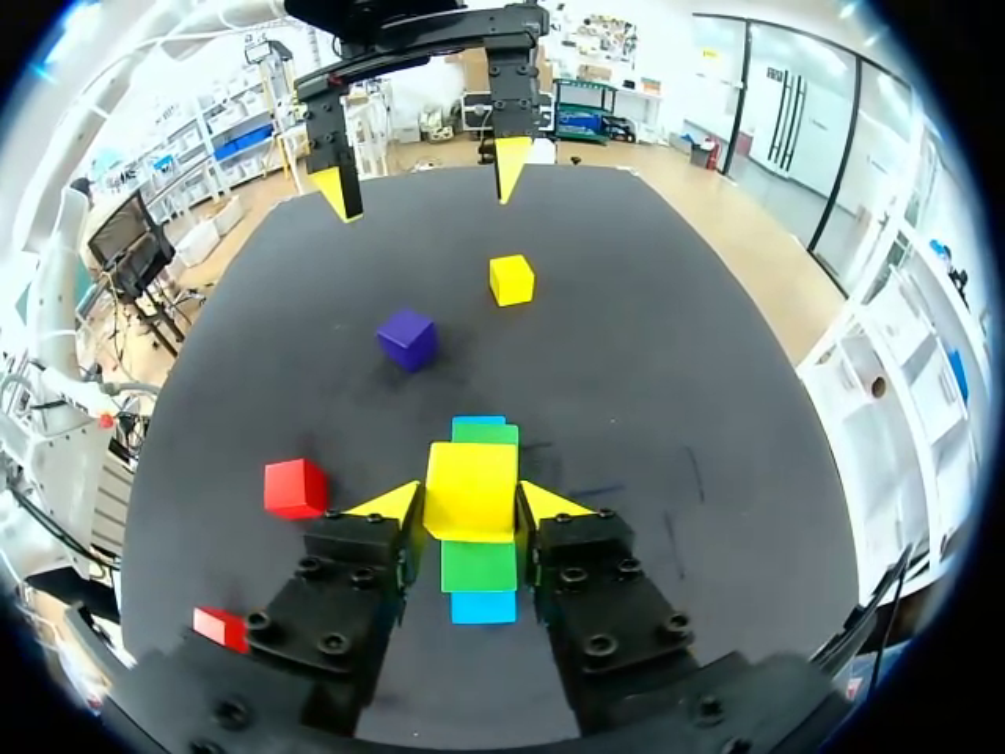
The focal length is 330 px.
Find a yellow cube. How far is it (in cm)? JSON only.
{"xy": [511, 275], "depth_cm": 26.6}
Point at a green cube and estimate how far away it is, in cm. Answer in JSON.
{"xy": [465, 432], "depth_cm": 15.1}
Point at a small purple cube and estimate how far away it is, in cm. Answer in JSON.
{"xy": [405, 336], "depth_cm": 22.8}
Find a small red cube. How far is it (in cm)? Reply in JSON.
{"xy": [294, 483], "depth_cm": 16.4}
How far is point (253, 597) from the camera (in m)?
0.14
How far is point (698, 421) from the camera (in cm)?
20.9
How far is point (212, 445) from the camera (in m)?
0.21
